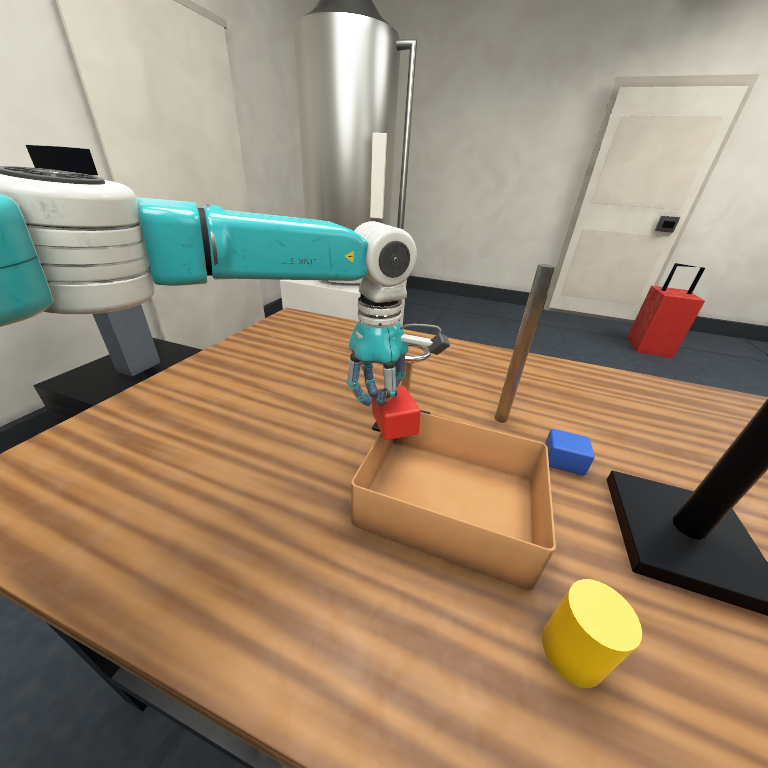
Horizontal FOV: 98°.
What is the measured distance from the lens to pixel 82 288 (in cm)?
24.4

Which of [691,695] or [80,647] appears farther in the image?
[80,647]

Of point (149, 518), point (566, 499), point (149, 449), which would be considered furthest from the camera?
point (149, 449)

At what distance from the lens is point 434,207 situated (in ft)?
13.544

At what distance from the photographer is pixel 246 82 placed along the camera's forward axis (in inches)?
99.92

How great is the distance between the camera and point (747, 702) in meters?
0.346

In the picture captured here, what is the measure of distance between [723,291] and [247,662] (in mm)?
5135

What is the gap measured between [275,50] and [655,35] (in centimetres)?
326.9

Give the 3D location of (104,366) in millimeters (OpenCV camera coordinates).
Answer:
(-1344, -84, 1605)

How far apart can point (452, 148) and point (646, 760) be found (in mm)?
4629

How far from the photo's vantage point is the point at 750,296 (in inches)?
138.64

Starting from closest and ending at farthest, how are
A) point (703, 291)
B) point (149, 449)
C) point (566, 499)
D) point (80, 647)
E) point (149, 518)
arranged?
point (149, 518) → point (566, 499) → point (149, 449) → point (80, 647) → point (703, 291)

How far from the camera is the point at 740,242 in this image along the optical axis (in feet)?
10.986

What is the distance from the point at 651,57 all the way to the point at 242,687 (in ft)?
15.940

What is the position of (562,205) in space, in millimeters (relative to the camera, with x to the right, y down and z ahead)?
(1974, -1974, 3690)

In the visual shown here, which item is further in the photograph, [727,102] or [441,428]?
[727,102]

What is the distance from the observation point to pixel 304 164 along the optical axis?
1859 mm

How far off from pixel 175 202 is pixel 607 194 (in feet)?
14.181

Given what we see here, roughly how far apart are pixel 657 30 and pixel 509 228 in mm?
1842

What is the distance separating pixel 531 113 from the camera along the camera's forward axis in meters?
3.414

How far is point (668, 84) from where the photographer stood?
9.620ft

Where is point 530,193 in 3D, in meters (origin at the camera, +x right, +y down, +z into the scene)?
(1.640, -2.133, 3.735)

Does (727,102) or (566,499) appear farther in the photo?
(727,102)
